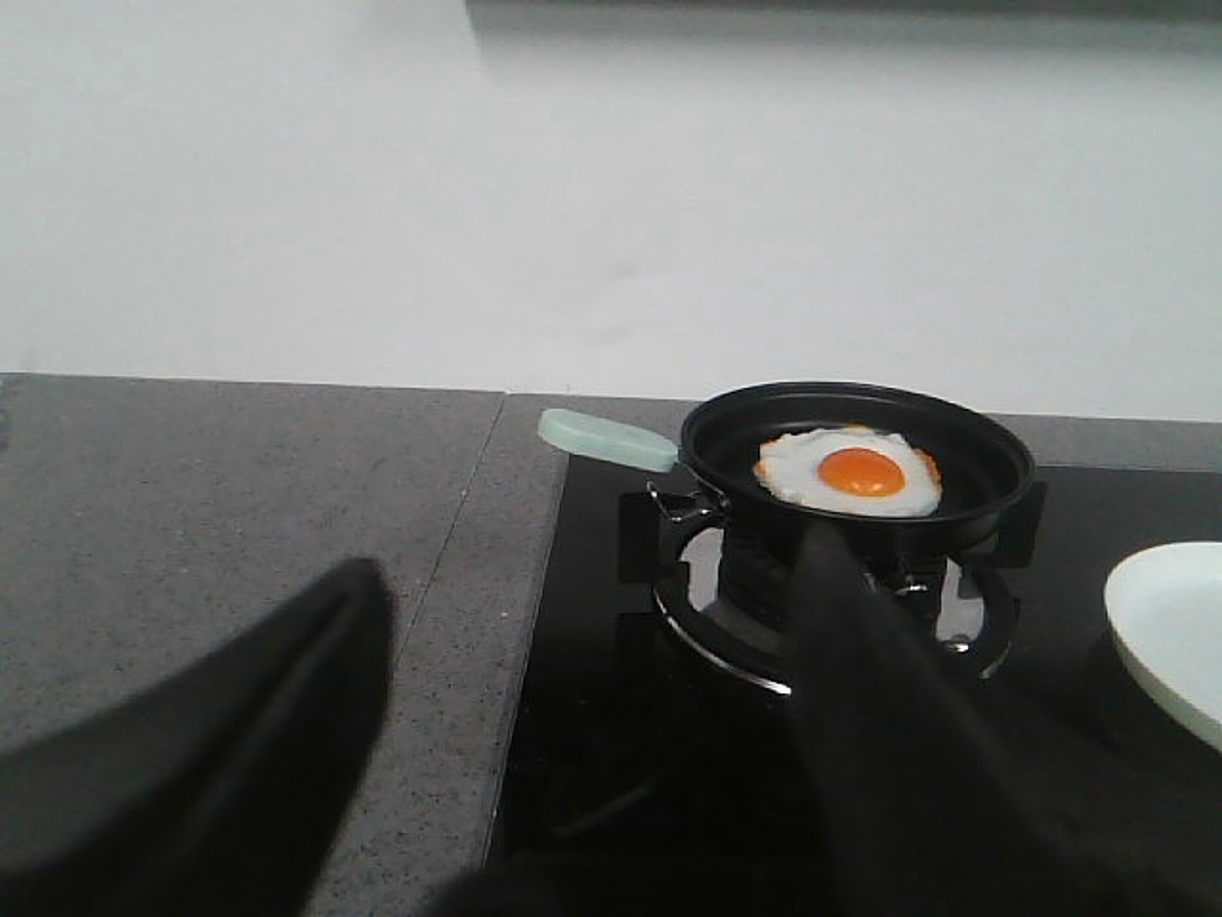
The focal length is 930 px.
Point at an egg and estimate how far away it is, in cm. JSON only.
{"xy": [846, 469], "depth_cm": 46.3}
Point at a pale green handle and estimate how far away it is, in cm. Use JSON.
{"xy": [583, 434], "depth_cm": 39.3}
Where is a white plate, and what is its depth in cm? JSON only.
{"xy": [1165, 591], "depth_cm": 48.4}
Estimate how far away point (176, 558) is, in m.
0.515
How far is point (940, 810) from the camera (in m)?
0.080
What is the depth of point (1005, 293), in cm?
70.1
